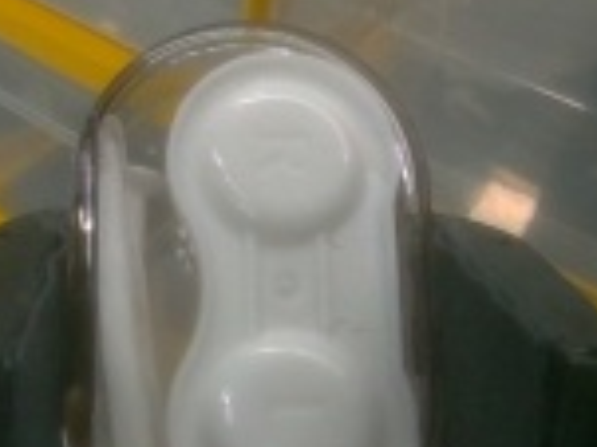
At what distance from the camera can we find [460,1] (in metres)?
0.163

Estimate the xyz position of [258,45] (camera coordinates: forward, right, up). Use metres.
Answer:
(0.089, -0.004, 0.018)

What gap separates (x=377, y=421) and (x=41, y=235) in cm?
3.9

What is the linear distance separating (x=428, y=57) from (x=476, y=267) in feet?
0.303

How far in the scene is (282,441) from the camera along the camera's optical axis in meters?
0.078

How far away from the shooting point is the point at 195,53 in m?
0.088

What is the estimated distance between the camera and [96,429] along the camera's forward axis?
8.0 cm

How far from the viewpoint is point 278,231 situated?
0.081 metres

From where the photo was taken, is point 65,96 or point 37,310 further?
point 65,96

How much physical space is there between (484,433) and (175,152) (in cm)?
3.9

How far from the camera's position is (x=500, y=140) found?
173 millimetres

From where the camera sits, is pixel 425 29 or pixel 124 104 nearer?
pixel 124 104

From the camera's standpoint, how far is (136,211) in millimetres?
82

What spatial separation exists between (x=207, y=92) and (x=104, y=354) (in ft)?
0.088

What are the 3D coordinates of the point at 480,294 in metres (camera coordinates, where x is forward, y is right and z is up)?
(0.085, 0.017, -0.007)

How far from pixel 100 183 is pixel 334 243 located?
23 millimetres

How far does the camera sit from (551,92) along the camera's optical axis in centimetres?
16.2

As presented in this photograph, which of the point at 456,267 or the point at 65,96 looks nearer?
the point at 456,267

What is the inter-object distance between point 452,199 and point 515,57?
35 millimetres

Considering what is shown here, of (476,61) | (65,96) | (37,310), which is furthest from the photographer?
(65,96)

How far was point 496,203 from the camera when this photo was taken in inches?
7.08

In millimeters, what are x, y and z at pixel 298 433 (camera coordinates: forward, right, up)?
(78, 0, -19)

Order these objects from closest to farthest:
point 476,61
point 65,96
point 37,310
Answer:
point 37,310, point 476,61, point 65,96
